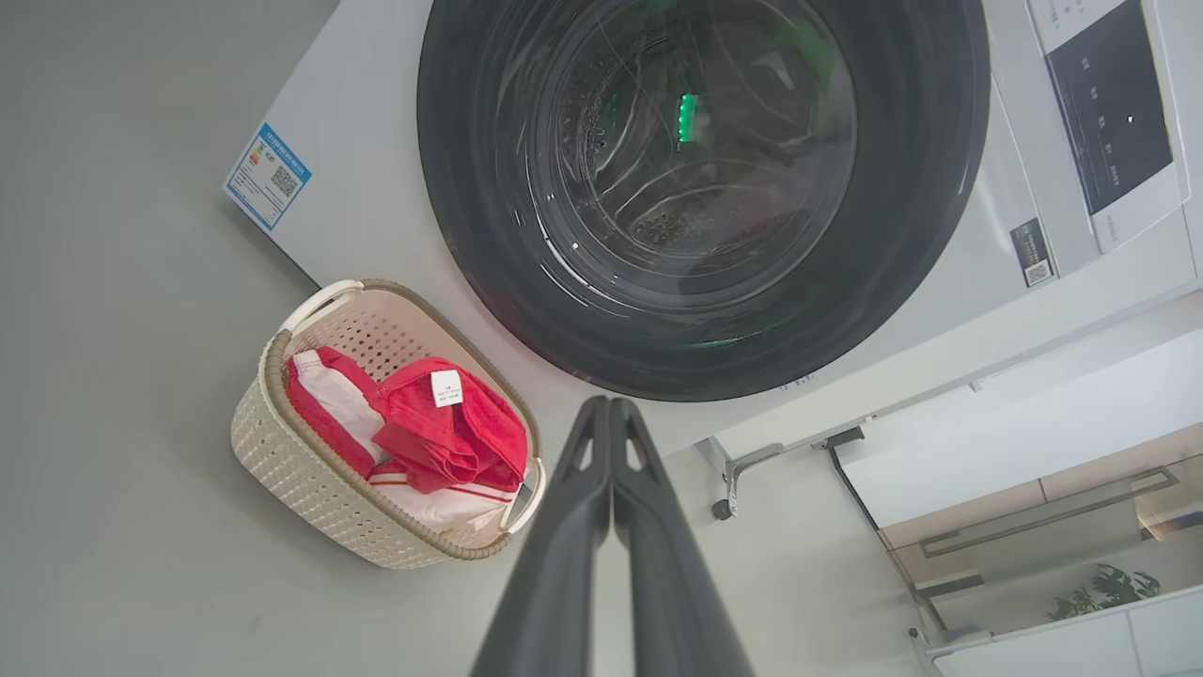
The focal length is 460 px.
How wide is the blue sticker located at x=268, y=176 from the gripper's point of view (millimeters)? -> Around 76 millimeters
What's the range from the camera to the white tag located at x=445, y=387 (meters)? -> Around 0.400 meters
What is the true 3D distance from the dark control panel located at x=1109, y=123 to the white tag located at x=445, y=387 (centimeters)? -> Around 61.9 centimeters
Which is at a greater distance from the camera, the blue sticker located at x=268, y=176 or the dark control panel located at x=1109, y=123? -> The blue sticker
